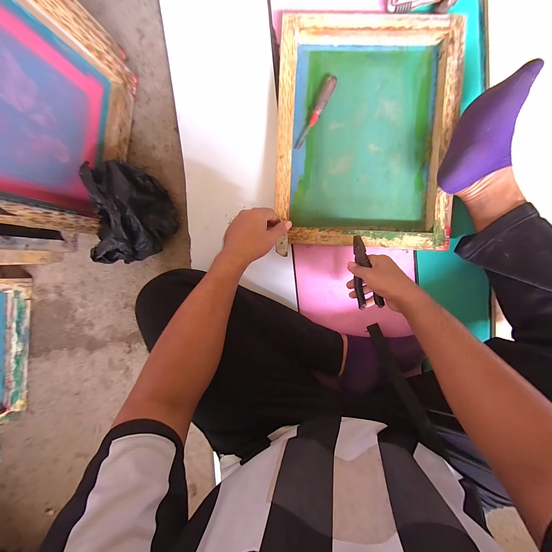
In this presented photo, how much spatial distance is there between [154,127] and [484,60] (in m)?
0.73

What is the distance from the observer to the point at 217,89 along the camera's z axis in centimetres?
55.8

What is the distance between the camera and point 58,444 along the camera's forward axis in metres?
0.62

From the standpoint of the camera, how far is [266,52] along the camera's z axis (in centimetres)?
53.7

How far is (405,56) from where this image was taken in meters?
0.52

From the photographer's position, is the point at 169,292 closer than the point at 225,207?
Yes

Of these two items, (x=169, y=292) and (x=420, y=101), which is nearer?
(x=169, y=292)

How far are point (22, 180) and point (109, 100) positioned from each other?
9.66 inches

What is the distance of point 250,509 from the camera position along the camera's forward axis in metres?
0.25

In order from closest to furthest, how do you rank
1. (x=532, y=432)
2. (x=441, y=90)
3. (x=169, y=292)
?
(x=532, y=432) < (x=169, y=292) < (x=441, y=90)

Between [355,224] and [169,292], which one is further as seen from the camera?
[355,224]

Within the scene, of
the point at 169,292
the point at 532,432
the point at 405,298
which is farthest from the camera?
the point at 169,292

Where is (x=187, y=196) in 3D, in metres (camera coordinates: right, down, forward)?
(-0.204, -0.183, 0.569)

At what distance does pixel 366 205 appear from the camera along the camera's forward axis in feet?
1.82

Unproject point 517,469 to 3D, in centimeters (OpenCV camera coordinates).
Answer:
(26.1, 21.0, 26.7)

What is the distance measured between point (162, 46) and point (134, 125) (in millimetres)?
183

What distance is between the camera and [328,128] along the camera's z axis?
21.60 inches

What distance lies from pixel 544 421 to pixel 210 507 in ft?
1.19

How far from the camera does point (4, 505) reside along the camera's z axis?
620mm

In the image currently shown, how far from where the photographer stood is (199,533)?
0.759ft

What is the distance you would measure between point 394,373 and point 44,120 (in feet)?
2.58

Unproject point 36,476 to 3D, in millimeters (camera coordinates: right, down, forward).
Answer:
(-615, 515, 633)

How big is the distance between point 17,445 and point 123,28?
1.04 metres
